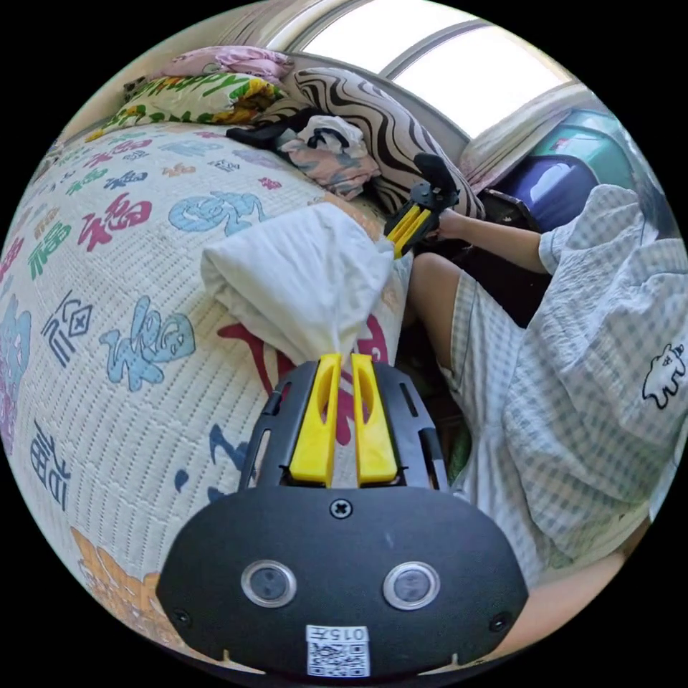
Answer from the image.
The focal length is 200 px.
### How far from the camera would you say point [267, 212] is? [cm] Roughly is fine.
28 centimeters

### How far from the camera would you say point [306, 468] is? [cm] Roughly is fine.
6 centimeters

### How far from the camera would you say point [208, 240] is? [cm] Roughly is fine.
20 centimeters

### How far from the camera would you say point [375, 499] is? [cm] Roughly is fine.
5 centimeters

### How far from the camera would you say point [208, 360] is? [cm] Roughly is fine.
16 centimeters

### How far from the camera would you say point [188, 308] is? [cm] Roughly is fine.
16 centimeters

